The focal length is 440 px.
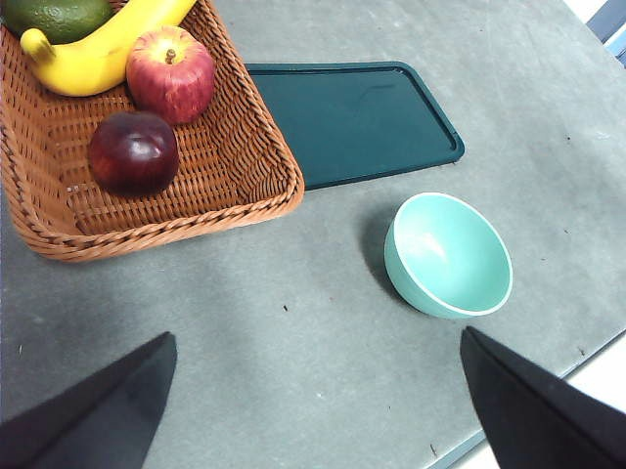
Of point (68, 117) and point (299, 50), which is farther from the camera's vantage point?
point (299, 50)

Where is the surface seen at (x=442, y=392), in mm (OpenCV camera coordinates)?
(103, 133, 377)

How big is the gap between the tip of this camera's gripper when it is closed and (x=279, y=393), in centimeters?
22.2

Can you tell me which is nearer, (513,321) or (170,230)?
(170,230)

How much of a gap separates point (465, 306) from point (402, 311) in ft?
0.183

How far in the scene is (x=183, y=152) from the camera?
15.31 inches

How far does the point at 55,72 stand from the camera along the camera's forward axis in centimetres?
32.0

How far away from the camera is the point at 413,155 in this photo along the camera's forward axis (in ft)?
1.685

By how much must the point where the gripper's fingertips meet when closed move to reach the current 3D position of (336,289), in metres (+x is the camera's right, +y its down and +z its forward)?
(0.013, 0.018, 0.265)

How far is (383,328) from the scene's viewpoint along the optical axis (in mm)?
387

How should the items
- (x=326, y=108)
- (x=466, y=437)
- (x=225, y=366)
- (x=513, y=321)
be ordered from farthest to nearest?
(x=326, y=108) > (x=513, y=321) > (x=466, y=437) > (x=225, y=366)

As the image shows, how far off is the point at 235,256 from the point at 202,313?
56 mm

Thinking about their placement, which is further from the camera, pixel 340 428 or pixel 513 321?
pixel 513 321

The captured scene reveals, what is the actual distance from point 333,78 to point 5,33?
321 millimetres

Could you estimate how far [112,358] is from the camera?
0.297m

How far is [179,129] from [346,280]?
202 mm

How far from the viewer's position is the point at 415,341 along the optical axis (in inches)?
15.46

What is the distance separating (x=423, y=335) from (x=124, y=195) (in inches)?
10.75

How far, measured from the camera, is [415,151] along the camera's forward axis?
519 mm

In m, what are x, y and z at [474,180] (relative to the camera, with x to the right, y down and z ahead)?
(0.187, -0.067, 0.540)

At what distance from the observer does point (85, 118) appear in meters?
0.369

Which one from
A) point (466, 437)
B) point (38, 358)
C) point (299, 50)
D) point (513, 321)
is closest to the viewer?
point (38, 358)

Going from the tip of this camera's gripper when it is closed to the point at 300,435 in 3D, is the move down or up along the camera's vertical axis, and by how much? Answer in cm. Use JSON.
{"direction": "down", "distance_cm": 11.3}

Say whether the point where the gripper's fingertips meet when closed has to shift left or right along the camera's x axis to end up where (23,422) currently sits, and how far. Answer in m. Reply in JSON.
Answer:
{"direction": "left", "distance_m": 0.053}

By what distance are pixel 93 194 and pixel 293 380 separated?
0.207 metres

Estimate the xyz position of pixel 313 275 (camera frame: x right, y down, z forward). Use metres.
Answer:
(-0.006, 0.035, 0.387)

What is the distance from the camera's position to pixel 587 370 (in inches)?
17.72
